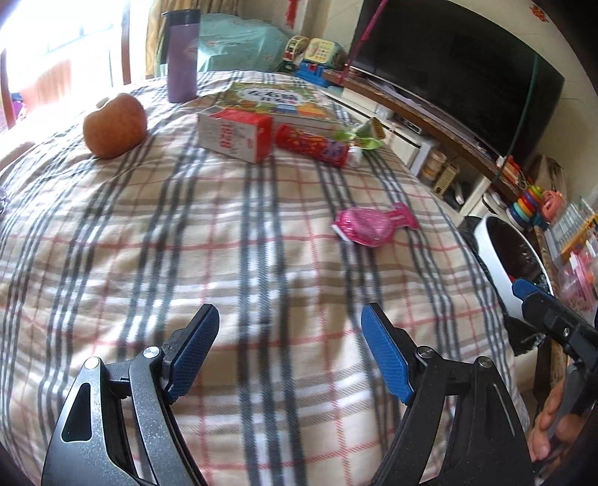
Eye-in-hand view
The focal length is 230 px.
Tell me how far it is between point (266, 385) and point (457, 310). Measure in centimetres. Reply in plain English.
It comes to 17.7 centimetres.

Range to point (266, 385) (centimetres)? Reply in plain English.
I'd say 11.6 centimetres.

closer one? point (195, 290) / point (328, 208)
Reply in plain English.
Point (195, 290) is nearer.

how far point (195, 290) from point (190, 134)
Measure in centimetres. Reply in plain English.
Straight line: 22.3 centimetres.

